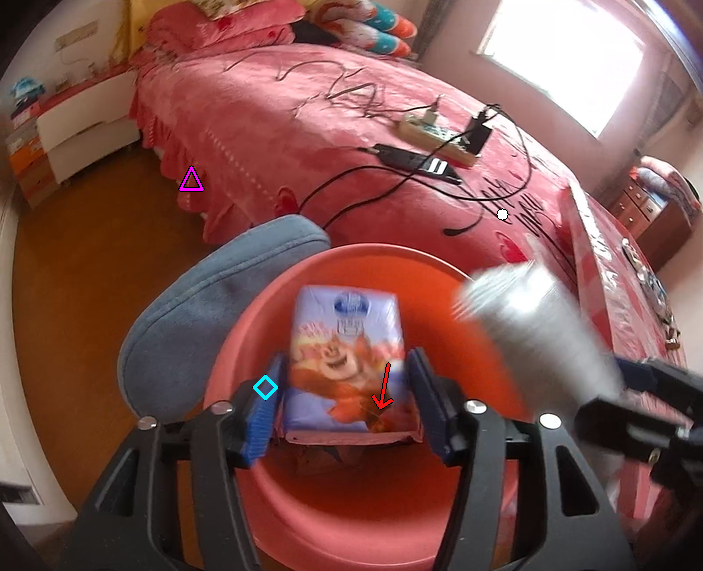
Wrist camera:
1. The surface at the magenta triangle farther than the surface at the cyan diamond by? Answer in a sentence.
Taking the surface at the cyan diamond as the reference, the surface at the magenta triangle is farther away by 41.9 cm.
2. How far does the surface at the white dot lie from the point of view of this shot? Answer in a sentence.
The distance from the camera to the surface at the white dot comes out to 34.4 cm.
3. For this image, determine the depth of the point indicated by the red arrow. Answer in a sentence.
The z-distance from the camera to the point indicated by the red arrow is 9.6 cm.
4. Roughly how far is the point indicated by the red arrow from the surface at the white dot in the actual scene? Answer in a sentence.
A straight line from the point indicated by the red arrow to the surface at the white dot would be 36.5 cm long.
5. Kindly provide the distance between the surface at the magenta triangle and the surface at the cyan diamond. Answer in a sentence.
In the real scene, the surface at the magenta triangle and the surface at the cyan diamond are separated by 60.3 cm, point to point.
